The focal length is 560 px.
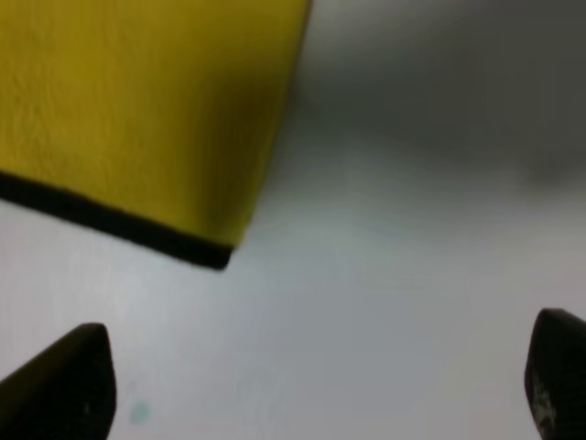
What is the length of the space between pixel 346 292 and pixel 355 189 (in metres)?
0.034

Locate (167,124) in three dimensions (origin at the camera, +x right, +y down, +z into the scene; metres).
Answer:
(-0.036, -0.027, 0.161)

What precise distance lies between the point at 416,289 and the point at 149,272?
8.4 cm

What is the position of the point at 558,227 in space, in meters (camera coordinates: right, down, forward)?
(0.081, 0.003, 0.172)

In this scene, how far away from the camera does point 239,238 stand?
174mm

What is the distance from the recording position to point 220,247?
17.4 cm

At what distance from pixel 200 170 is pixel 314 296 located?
53 millimetres

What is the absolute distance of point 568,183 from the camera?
16.9cm

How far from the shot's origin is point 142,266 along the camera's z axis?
175 millimetres

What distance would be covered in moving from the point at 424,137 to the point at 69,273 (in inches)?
4.61

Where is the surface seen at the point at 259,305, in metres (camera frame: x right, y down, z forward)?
(-0.010, 0.029, 0.179)

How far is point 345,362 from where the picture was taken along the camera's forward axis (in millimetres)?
184

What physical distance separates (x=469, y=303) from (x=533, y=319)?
22mm

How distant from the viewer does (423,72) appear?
0.161m

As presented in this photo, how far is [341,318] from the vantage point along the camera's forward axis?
180 mm

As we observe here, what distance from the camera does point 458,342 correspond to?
183mm

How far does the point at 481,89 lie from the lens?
0.162 meters
